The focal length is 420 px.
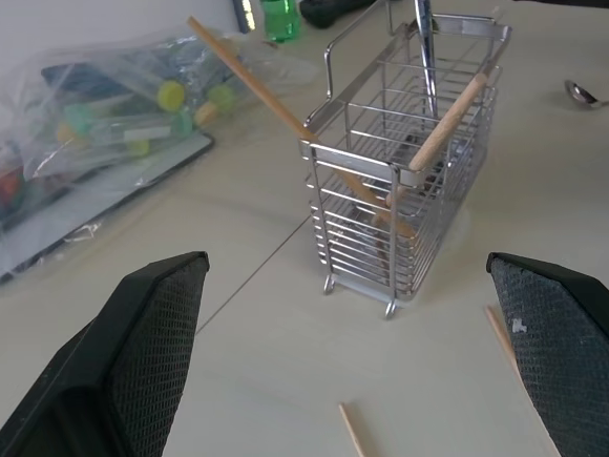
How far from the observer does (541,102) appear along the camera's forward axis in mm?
476

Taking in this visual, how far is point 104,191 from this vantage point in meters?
0.473

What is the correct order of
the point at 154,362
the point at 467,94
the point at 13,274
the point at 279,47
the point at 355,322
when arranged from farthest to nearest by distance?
the point at 279,47
the point at 13,274
the point at 355,322
the point at 467,94
the point at 154,362

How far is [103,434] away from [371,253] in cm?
27.2

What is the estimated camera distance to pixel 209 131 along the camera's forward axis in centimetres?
53.9

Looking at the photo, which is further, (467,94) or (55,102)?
(55,102)

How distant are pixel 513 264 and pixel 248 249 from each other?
32.1 cm

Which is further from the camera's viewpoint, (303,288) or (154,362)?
(303,288)

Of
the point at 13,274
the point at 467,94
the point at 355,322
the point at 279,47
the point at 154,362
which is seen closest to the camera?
the point at 154,362

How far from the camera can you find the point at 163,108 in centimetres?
50.9

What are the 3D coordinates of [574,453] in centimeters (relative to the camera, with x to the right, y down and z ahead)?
(4.6, 3.8, 6.9)

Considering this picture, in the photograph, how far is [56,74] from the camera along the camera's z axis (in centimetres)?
54.4

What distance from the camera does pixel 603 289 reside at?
0.072m

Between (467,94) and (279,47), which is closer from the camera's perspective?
(467,94)

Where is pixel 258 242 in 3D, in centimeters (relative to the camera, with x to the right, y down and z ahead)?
(-4.4, 1.3, 39.9)

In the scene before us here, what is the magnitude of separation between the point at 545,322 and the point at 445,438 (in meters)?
0.210

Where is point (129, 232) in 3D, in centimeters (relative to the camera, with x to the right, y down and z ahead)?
(-18.6, 0.4, 44.1)

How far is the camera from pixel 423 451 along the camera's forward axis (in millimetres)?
249

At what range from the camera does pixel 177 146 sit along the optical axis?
0.519 meters

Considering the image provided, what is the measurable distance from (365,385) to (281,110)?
191 millimetres

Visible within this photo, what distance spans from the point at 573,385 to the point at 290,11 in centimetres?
73.9

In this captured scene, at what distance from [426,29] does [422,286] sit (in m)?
0.215

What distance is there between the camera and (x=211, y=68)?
0.552 meters
